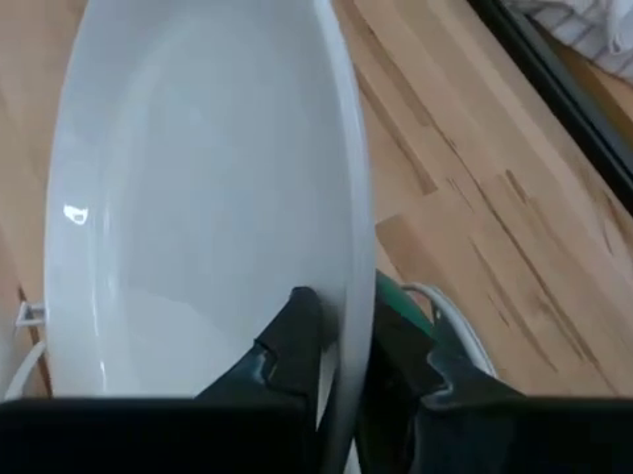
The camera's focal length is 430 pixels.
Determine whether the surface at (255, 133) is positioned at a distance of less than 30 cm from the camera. Yes
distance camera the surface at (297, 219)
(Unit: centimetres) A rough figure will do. Approx. 12 cm
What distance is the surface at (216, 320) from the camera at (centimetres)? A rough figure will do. Approx. 15 cm
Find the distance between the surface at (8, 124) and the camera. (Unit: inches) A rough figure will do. Approx. 15 in
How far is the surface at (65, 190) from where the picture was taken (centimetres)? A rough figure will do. Approx. 20 cm
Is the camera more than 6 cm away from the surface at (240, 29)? Yes
